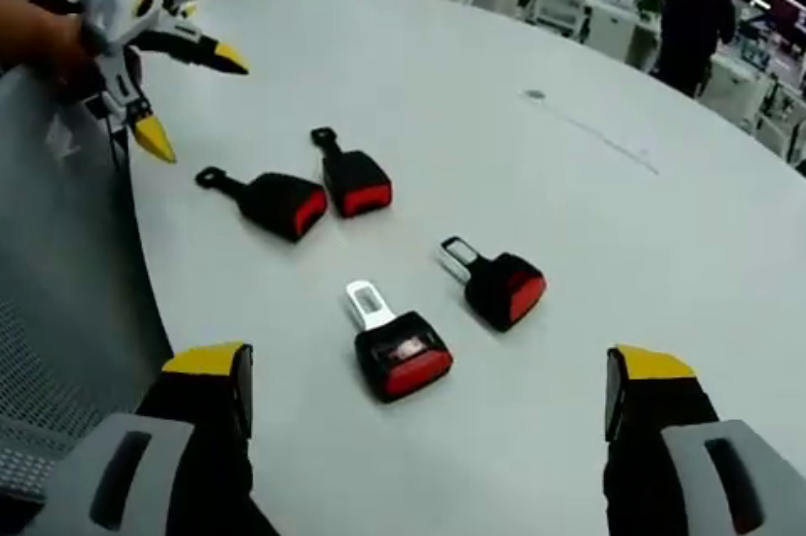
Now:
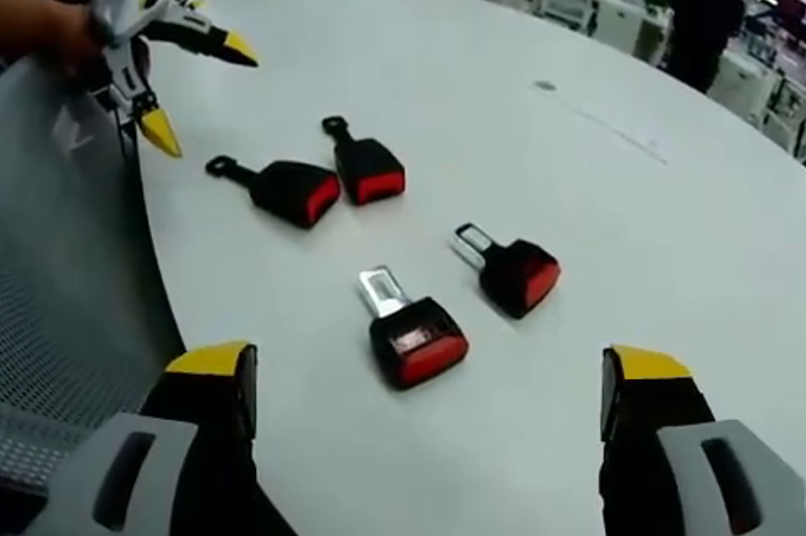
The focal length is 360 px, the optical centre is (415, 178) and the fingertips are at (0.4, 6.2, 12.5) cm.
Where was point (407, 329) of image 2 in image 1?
[393, 341]
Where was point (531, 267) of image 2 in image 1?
[517, 280]
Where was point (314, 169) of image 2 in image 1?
[302, 182]
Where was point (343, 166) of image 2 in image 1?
[330, 178]
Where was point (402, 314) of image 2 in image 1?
[387, 327]
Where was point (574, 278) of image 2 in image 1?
[560, 289]
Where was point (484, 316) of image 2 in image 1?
[469, 329]
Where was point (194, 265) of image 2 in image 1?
[184, 277]
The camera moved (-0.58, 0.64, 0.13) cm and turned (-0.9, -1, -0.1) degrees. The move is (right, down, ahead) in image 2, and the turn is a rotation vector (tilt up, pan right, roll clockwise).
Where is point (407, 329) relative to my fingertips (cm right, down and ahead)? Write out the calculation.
Same point in image 1: (393, 341)
Lens distortion: small
Corrected for the turn = (393, 341) rotated by (0.9, 1, 0.1) degrees = (399, 334)
Shift in x = 399 − 407 = -8 px, too small to triangulate
Depth by eye ≈ 20.8 cm
Right of the camera ≈ -0.5 cm
Down from the camera ≈ 9.3 cm
From the fingertips = (right, down, depth) − fingertips = (-0.5, 9.3, 20.8) − (0.4, 6.2, 12.5) = (-0.9, 3.1, 8.3) cm
Between the fingers? no
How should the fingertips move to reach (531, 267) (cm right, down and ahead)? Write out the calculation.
Same point in image 1: (517, 280)
Lens distortion: small
Corrected for the turn = (517, 280) rotated by (0.9, 1, 0.1) degrees = (523, 275)
Shift in x = 523 − 531 = -8 px, too small to triangulate
Depth by eye ≈ 24.9 cm
Right of the camera ≈ 8.5 cm
Down from the camera ≈ 6.6 cm
From the fingertips = (right, down, depth) − fingertips = (8.5, 6.6, 24.9) − (0.4, 6.2, 12.5) = (8.1, 0.4, 12.4) cm
Between the fingers? no
